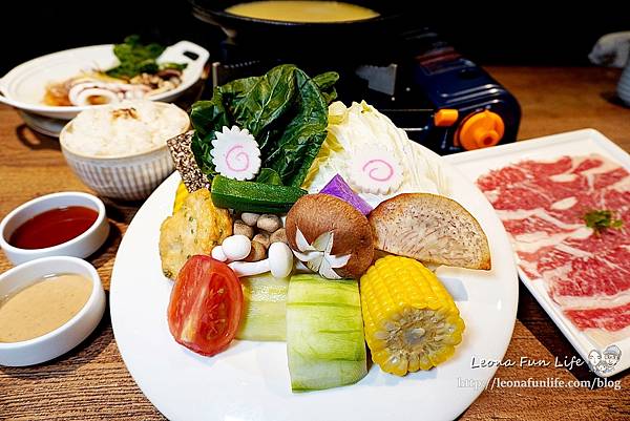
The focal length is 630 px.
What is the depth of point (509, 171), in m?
0.534
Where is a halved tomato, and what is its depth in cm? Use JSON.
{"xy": [205, 306], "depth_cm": 34.3}
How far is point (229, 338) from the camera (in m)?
0.352
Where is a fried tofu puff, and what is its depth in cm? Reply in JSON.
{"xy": [192, 231], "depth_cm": 38.5}
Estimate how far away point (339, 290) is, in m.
0.363
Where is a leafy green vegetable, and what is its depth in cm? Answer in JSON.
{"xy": [269, 120], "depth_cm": 43.4}
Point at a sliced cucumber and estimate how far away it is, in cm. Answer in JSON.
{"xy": [324, 333], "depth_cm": 34.2}
